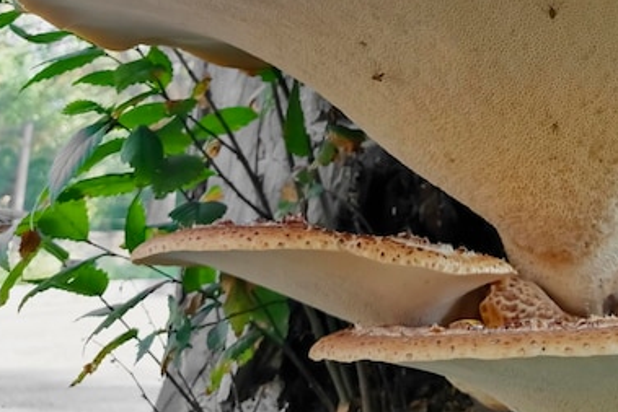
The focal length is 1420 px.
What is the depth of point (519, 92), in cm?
52.7
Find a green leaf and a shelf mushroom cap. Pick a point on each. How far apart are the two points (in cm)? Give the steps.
Green leaf: at (74, 280), depth ≈ 71.5 cm
Shelf mushroom cap: at (338, 269), depth ≈ 54.5 cm
Difference in the image plane ≈ 15.4 cm
Depth difference = 71.5 - 54.5 = 17.0 cm
Distance = √(difference in the image plane² + depth difference²) = √(15.4² + 17.0²) = 22.9 cm
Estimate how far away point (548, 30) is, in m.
0.506
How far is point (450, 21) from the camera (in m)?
0.506
